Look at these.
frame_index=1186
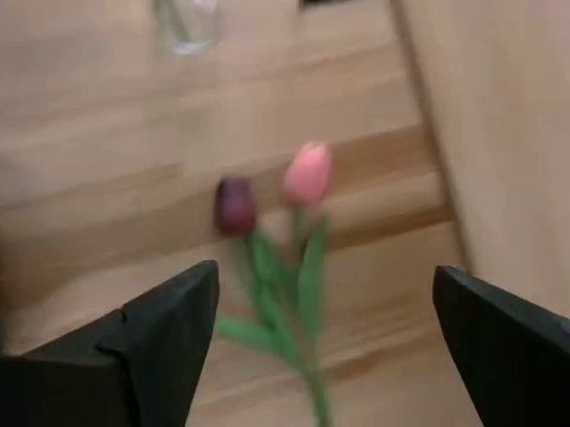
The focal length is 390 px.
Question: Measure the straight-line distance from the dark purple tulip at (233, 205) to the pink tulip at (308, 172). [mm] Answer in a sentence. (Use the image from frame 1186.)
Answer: Measured in 3D, the distance from the dark purple tulip at (233, 205) to the pink tulip at (308, 172) is 63 millimeters.

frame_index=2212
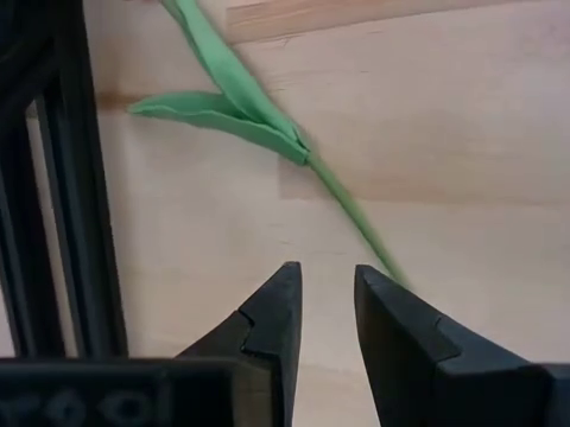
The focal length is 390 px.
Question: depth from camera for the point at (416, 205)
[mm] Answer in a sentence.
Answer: The range from the camera to the point at (416, 205) is 166 millimeters.

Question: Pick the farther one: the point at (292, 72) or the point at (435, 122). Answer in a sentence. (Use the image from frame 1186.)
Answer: Between the point at (292, 72) and the point at (435, 122), the one lying at greater depth is the point at (292, 72).

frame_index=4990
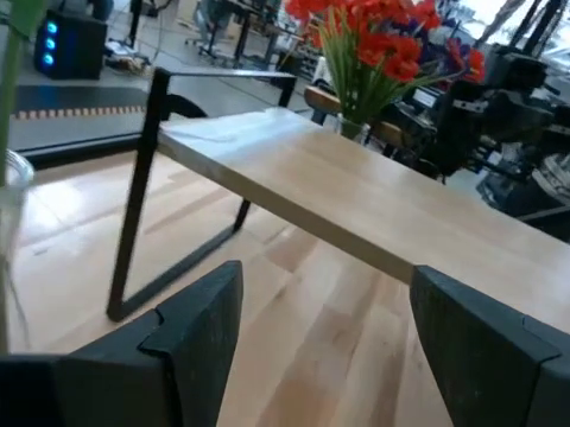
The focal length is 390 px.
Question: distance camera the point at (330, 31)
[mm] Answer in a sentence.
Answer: The point at (330, 31) appears at a camera distance of 427 millimeters.

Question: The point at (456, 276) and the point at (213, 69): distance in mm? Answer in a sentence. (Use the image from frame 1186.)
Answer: The estimated distance from the point at (213, 69) to the point at (456, 276) is 276 millimeters.

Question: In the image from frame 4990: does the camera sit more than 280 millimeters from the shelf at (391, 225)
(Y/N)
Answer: N

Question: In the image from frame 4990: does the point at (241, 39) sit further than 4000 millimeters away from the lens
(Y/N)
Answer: Y

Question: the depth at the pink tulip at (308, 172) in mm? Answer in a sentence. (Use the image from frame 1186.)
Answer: Along the camera's viewing axis, the pink tulip at (308, 172) is 288 millimeters out.

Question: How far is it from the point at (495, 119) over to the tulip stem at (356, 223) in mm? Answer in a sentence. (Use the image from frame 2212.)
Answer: The point at (495, 119) and the tulip stem at (356, 223) sit about 71 millimeters from each other.

